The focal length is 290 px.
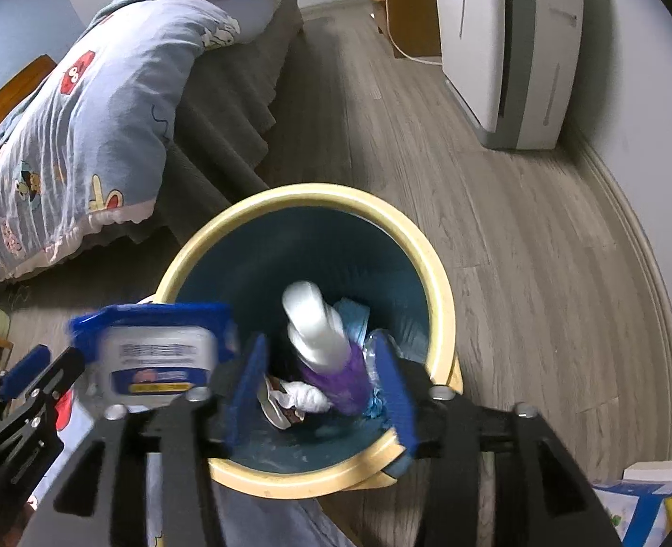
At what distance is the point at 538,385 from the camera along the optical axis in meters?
0.355

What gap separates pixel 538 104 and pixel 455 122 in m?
0.255

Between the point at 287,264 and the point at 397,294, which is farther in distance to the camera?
the point at 287,264

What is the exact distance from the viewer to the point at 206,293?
0.281 m

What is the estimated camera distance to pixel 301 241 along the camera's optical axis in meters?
0.303

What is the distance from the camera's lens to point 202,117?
324 millimetres

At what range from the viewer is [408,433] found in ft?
0.229

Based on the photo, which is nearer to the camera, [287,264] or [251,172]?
[287,264]

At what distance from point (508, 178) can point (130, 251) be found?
100.2 centimetres

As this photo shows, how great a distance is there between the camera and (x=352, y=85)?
33.72 inches

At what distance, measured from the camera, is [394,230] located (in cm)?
22.7

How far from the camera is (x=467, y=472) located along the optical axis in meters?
0.048

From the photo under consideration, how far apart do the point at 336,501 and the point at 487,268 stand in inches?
18.11

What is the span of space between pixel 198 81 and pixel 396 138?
504 mm

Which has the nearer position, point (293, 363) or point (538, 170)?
point (293, 363)

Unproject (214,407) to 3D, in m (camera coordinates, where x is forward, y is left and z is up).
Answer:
(0.070, 0.034, -0.038)

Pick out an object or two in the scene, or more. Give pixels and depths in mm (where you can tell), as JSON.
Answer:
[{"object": "wipes pack", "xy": [159, 347], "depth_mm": 171}, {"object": "purple spray bottle", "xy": [329, 352]}, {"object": "bin", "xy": [305, 196], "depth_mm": 259}]

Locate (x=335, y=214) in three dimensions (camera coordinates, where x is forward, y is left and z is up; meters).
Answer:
(0.264, 0.001, 0.054)
